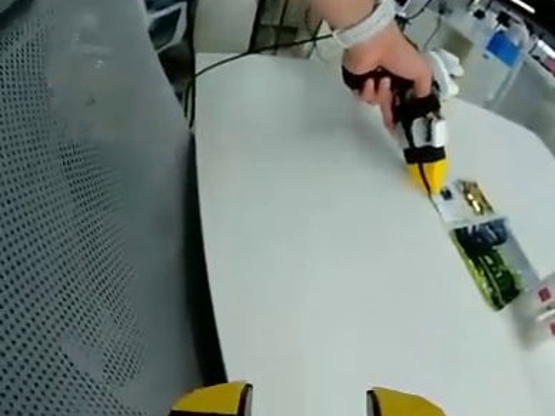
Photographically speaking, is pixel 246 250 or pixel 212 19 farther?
pixel 212 19

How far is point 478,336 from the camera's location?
0.240 m

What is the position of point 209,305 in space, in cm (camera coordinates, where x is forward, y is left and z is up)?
(24.9, 6.0, -8.3)

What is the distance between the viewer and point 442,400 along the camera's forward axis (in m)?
0.194

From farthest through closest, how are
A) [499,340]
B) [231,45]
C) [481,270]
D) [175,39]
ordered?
[231,45] → [175,39] → [481,270] → [499,340]

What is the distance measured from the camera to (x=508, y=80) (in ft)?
2.981

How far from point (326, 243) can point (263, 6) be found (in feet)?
4.961

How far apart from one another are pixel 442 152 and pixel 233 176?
0.237 m

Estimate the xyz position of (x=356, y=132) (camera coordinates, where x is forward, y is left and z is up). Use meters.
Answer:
(0.408, -0.109, 0.109)

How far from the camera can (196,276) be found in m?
0.263

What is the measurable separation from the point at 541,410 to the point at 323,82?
0.587m

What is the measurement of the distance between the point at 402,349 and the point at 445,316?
66 millimetres

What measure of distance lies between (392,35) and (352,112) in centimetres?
18.9

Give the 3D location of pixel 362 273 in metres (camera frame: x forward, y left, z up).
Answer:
(0.263, -0.077, -0.059)

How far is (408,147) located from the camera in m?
0.340

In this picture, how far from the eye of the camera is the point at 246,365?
7.70 inches

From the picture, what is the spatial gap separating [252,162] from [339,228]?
117 mm

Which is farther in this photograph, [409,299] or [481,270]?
[481,270]

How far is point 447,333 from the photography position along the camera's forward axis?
0.778 feet

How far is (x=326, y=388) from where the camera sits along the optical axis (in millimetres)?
193

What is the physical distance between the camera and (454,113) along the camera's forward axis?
58.0 cm

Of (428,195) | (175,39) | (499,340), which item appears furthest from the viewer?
(175,39)
